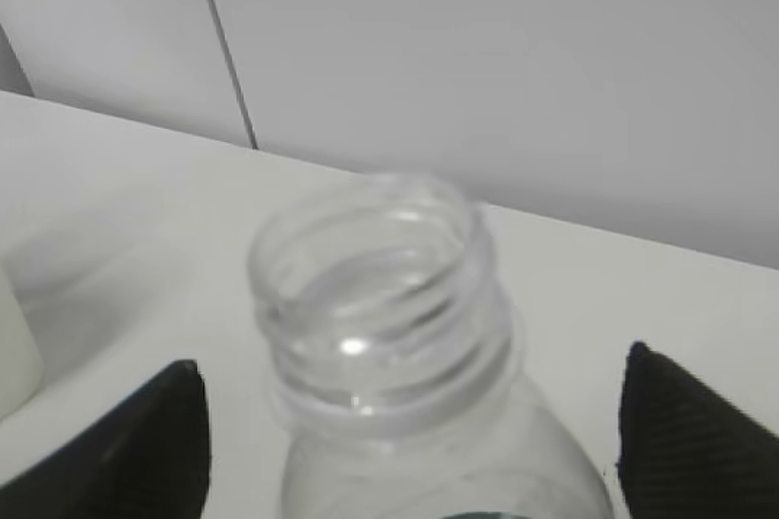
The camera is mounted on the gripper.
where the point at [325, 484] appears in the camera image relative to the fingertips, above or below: Below
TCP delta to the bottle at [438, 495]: Right 0.010 metres / down 0.117 metres / forward 0.096 metres
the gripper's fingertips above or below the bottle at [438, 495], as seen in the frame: Above
